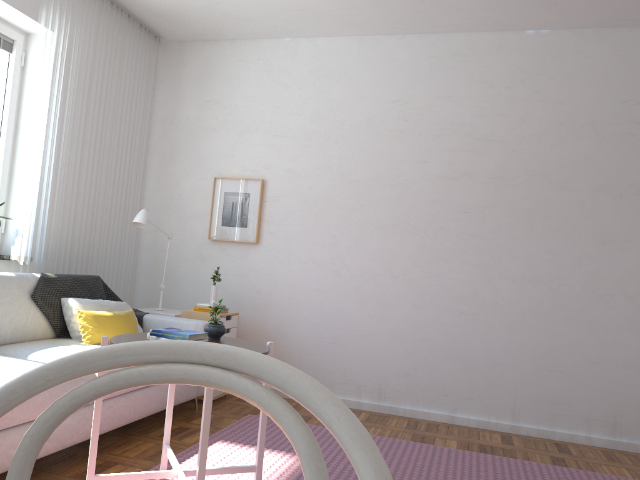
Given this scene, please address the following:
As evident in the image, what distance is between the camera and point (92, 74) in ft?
13.0

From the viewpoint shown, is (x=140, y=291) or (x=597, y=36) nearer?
(x=597, y=36)

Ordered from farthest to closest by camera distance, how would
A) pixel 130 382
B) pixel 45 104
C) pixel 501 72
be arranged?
pixel 501 72 > pixel 45 104 > pixel 130 382

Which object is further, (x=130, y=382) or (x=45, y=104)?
(x=45, y=104)

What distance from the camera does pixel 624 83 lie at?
3865mm

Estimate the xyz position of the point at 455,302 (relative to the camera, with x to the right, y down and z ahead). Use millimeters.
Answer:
(999, 386, 4073)

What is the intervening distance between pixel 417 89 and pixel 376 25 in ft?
1.87

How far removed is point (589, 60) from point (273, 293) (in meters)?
2.89

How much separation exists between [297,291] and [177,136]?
5.65 feet

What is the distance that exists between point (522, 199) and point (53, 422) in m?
3.95

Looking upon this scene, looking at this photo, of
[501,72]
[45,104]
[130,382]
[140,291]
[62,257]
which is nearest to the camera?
[130,382]

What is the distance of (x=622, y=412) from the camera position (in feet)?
12.2

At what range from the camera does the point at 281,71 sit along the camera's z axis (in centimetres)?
457

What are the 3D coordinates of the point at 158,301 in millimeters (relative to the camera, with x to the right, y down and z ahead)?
(-1380, 443, 4732)

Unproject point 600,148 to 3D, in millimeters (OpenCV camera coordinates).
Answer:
(1966, -709, 3879)

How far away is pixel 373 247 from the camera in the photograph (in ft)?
14.0

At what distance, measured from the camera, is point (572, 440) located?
3784 mm

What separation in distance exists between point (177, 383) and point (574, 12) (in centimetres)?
413

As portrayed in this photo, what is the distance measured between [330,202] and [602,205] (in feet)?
6.40

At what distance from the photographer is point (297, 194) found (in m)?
4.46

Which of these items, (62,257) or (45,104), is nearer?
(45,104)

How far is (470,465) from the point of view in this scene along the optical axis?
3.07 meters

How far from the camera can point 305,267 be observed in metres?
4.40
